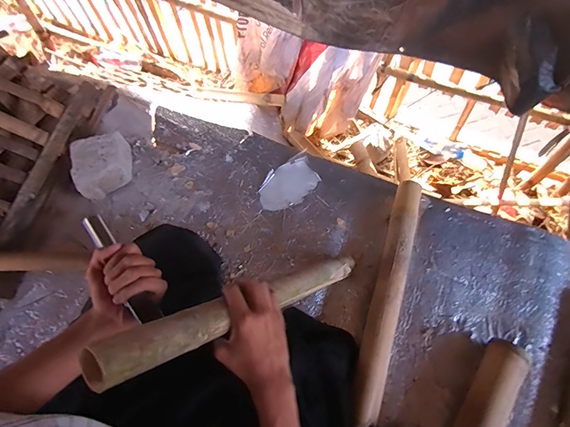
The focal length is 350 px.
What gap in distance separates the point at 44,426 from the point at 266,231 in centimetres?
53.6

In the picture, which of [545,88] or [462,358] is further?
[545,88]

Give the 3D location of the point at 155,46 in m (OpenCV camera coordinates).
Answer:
(-0.670, -0.863, 1.826)

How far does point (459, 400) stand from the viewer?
2.070ft

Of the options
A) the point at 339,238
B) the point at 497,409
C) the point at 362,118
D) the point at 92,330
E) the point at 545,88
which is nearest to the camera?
the point at 92,330

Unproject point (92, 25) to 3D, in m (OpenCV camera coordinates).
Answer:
(-1.040, -1.021, 1.919)

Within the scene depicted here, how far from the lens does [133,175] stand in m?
0.865

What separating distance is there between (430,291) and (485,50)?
71.5cm

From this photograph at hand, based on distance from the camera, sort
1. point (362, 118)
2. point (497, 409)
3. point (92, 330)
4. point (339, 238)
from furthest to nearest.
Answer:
1. point (362, 118)
2. point (339, 238)
3. point (497, 409)
4. point (92, 330)

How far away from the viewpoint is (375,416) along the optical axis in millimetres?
603

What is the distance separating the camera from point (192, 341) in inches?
17.76

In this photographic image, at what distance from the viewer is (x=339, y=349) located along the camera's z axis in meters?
0.655

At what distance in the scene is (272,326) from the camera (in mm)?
499

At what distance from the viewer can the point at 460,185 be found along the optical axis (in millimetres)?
1387

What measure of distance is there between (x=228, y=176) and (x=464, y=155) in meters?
1.068

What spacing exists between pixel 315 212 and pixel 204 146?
339 mm

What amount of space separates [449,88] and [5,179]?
133.7 centimetres

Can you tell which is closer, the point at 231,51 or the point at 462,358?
the point at 462,358

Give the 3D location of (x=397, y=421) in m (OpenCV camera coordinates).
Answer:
(0.208, 0.384, 0.645)

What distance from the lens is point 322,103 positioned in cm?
135.5

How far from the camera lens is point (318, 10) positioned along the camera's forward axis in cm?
99.9

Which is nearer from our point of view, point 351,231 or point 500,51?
point 351,231

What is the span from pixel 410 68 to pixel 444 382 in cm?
107.6
